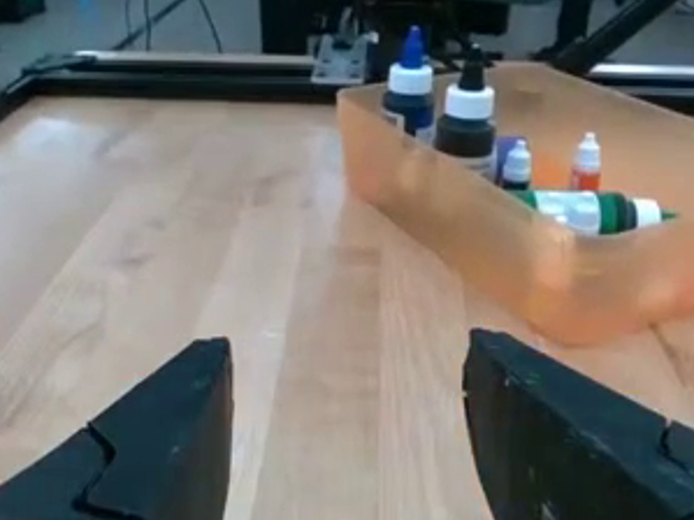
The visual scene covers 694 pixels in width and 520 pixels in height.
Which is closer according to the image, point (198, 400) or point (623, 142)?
point (198, 400)

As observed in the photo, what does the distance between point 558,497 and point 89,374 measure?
1.030 feet

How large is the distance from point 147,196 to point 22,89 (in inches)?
10.45

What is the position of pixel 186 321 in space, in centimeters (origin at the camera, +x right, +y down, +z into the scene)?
(-8.7, 3.3, 40.0)

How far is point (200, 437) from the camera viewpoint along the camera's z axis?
0.265 ft

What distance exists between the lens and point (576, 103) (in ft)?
1.853

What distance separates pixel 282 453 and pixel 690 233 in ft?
0.732

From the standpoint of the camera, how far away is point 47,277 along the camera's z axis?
0.432 metres

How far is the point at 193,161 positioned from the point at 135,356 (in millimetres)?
255

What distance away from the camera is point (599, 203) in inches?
17.93

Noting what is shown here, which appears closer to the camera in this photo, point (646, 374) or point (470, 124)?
point (646, 374)

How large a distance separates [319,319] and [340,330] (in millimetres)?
16

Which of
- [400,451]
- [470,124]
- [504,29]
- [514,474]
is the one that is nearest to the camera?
[514,474]

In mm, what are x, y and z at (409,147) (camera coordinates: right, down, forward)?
(36, -68, 452)

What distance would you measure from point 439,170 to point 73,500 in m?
0.385

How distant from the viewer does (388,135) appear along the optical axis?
1.545 ft

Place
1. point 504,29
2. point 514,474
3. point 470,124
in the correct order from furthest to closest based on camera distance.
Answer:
point 504,29
point 470,124
point 514,474

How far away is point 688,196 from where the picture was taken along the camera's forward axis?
1.656 feet

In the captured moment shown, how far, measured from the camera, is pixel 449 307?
42.2 centimetres

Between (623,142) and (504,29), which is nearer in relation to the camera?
(623,142)

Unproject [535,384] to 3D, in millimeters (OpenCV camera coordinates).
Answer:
(21, 14, 88)

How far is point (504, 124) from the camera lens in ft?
2.006

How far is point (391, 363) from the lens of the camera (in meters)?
0.376
